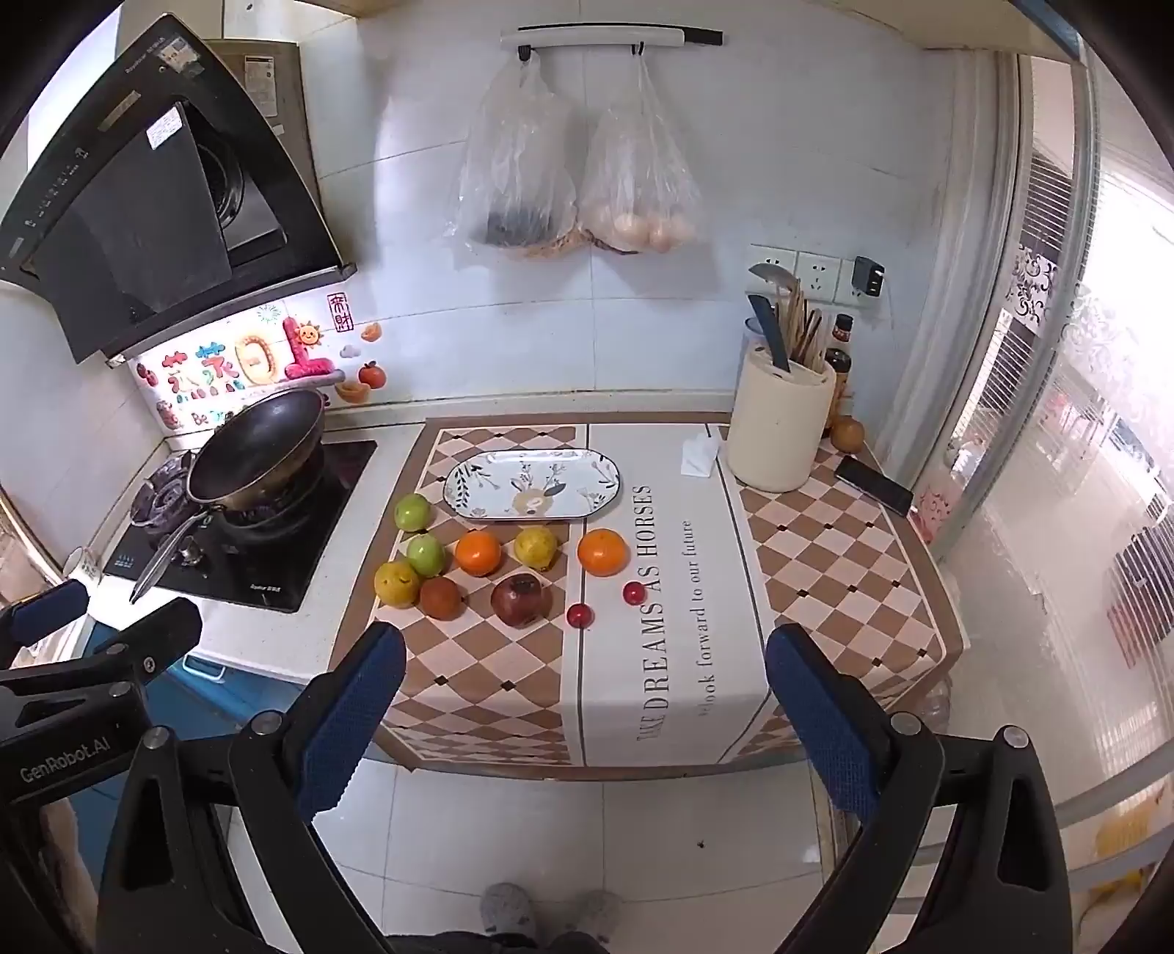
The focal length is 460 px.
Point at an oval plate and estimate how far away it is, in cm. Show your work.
Location: (495, 485)
Opposite edges: (443, 487), (620, 482)
Size in the image = √((620 - 443)² + (487 - 482)²) = 177 px
Physical size ≈ 28.2 cm
Depth = focal length × physical size / size in the image = 460 × 28.2 / 177 = 73.3 cm
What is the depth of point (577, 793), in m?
1.028
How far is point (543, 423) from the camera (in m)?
0.860
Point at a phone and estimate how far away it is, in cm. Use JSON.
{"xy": [850, 472], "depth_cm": 72.0}
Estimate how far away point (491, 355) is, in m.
0.801
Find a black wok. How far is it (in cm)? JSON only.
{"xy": [250, 459], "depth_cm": 71.5}
